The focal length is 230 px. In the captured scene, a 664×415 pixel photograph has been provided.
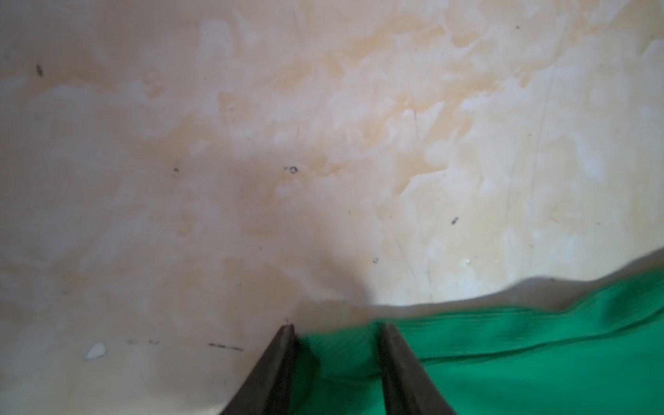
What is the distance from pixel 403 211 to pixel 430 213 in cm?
1.3

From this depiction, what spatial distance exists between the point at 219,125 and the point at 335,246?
0.068 meters

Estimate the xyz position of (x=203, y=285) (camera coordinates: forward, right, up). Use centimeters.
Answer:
(9.5, -5.3, -3.1)

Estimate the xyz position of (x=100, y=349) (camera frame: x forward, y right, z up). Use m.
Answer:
(0.090, -0.091, -0.052)

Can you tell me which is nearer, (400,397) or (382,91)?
(400,397)

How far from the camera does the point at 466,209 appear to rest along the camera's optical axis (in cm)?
10.9

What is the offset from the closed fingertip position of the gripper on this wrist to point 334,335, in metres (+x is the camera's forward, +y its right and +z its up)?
(0.004, 0.000, -0.001)

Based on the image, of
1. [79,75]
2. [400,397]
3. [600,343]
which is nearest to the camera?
[400,397]

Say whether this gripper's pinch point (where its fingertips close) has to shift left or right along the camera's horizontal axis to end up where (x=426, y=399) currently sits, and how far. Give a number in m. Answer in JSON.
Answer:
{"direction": "right", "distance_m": 0.024}

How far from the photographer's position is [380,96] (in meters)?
0.105

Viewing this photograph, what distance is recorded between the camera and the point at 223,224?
0.314ft

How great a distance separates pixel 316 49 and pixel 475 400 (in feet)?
0.533

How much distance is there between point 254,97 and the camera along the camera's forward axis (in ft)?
0.321

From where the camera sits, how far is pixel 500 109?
0.367ft

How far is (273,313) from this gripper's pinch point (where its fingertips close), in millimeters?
27

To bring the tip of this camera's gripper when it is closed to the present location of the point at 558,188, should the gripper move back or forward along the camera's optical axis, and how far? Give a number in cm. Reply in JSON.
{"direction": "forward", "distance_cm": 2.1}

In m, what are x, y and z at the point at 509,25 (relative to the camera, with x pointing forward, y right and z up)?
(0.113, 0.085, 0.082)

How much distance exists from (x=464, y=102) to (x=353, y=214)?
0.237 feet

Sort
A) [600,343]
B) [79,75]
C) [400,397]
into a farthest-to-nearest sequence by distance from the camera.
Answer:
[600,343] > [79,75] > [400,397]

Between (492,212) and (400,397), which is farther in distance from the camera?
(492,212)

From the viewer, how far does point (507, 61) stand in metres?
0.113

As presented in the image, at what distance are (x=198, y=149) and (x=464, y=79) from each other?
123mm

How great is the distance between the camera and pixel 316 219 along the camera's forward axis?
10.1 cm

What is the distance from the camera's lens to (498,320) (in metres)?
0.105

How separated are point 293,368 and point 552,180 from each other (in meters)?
0.146

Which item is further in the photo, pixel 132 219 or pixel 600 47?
pixel 600 47

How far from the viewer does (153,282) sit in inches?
3.64
